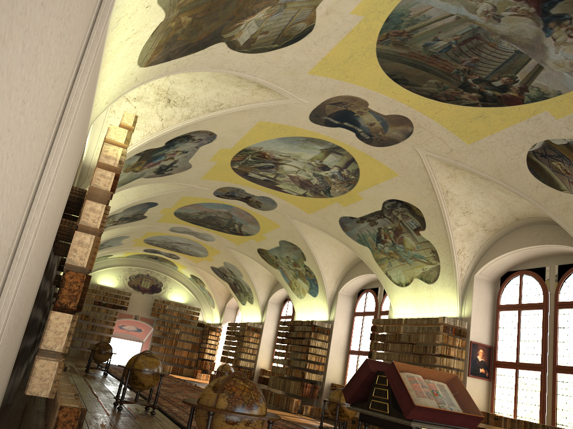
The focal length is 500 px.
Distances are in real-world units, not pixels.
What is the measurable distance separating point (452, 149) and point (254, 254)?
1491 centimetres

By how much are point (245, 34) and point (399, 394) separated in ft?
19.2

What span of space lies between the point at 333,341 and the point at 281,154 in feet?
33.2

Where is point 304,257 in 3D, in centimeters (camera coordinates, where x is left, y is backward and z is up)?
(-77, -2175, -147)

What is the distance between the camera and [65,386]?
9097 millimetres

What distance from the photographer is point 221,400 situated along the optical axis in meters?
6.00

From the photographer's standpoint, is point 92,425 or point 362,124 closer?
point 92,425

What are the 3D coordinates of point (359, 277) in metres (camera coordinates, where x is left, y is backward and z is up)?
(-3.07, -20.85, -2.23)

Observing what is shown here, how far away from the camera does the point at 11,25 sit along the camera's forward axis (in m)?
1.50

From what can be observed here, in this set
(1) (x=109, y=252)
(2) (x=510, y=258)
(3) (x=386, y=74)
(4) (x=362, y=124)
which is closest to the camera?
(3) (x=386, y=74)

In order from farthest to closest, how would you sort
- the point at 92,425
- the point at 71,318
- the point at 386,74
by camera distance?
the point at 386,74 → the point at 92,425 → the point at 71,318

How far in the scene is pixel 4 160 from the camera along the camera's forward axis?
2040 mm

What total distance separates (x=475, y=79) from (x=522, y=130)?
171 cm

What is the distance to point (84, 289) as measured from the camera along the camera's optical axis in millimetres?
6682

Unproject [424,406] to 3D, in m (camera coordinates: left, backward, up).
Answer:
(-1.86, -6.69, -2.47)

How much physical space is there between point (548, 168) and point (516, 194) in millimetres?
1487

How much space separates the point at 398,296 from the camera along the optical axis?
57.1ft

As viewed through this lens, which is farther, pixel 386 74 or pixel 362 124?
pixel 362 124

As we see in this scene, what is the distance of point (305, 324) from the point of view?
21.9 metres

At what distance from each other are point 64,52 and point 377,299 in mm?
18927

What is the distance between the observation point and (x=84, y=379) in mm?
18104

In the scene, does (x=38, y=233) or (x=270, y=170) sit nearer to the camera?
(x=38, y=233)

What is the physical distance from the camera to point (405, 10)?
26.0ft
